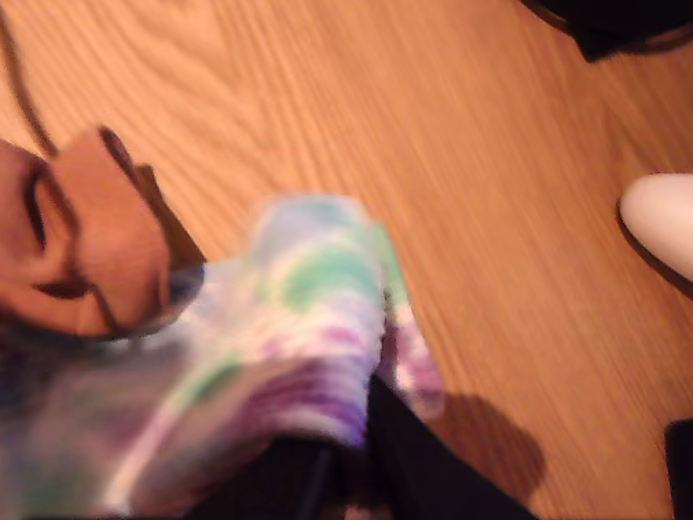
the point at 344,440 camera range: 10.2 cm.
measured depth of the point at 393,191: 24.2 cm.
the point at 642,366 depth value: 26.1 cm.
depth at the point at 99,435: 18.9 cm.
